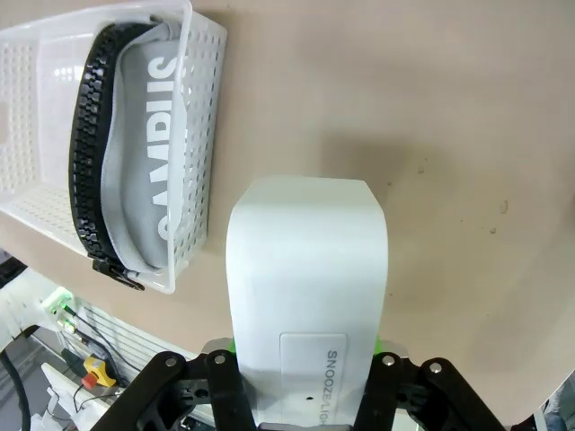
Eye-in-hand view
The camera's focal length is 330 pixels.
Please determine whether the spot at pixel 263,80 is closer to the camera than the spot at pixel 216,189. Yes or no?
Yes.
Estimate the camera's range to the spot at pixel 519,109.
About 18.1 centimeters.
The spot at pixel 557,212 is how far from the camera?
About 19.9 centimeters.
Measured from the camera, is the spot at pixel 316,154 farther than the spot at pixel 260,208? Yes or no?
Yes.
